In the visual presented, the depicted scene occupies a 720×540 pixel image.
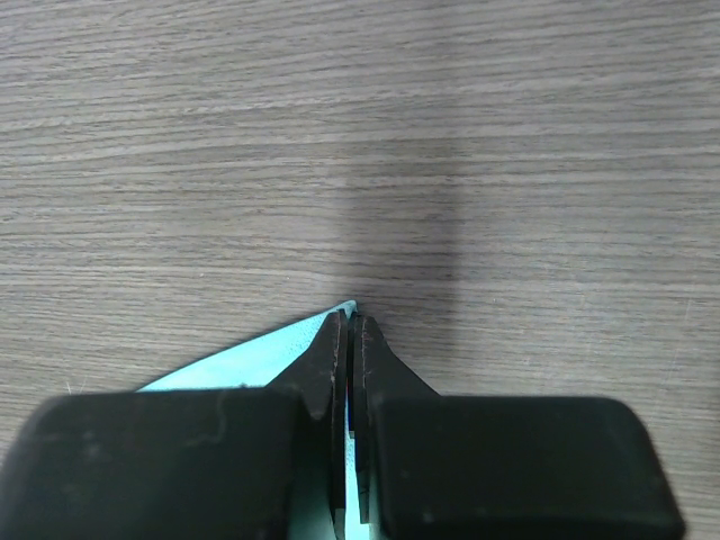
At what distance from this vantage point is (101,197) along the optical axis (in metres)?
0.16

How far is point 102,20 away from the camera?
0.14 metres

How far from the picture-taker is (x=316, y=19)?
0.13m

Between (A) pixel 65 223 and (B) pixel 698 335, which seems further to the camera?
(A) pixel 65 223

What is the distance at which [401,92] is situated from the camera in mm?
130

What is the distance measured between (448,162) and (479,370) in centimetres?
6.8

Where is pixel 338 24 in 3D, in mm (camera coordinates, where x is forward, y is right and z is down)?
(129, -7, -72)

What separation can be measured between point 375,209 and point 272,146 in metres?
0.04

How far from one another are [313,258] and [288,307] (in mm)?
21

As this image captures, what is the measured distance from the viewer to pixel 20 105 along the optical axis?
0.518 ft

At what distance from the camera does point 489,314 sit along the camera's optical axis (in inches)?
5.54

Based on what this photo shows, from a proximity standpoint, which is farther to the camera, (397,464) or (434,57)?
(434,57)

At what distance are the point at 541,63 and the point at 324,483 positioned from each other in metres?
0.12

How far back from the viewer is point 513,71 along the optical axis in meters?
0.12

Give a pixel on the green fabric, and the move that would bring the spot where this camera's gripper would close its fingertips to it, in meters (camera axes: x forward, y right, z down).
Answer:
[242,367], offset (0.014, -0.042, 0.018)

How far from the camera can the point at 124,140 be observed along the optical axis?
0.501 feet

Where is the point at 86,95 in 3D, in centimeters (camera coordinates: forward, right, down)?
(15.1, -9.6, -6.1)
